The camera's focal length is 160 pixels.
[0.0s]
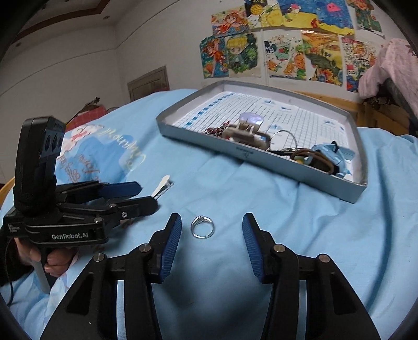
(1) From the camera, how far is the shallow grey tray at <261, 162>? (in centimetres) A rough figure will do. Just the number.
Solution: 19
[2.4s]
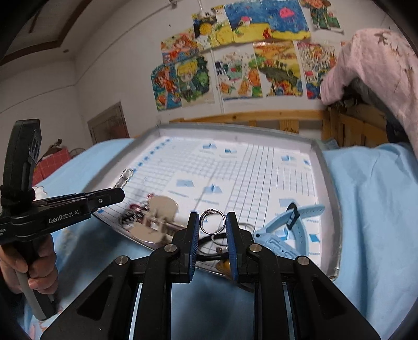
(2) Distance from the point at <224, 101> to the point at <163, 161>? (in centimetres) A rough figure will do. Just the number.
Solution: 83
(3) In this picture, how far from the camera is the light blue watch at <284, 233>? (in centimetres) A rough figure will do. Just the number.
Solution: 15
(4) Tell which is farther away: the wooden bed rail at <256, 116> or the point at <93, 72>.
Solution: point at <93, 72>
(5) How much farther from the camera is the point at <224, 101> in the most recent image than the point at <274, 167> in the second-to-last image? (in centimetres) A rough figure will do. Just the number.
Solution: 77
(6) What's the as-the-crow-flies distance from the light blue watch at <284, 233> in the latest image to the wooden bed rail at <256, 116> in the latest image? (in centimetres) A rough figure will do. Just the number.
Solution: 86
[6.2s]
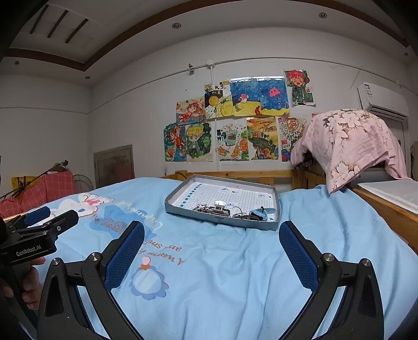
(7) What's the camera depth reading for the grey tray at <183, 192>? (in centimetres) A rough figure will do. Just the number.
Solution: 60
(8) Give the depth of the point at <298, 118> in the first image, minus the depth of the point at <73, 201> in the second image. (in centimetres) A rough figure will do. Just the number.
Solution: 17
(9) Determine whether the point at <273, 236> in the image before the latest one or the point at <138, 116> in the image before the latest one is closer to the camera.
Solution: point at <273, 236> in the image before the latest one
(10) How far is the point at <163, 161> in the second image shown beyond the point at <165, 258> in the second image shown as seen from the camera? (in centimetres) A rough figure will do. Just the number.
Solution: 21
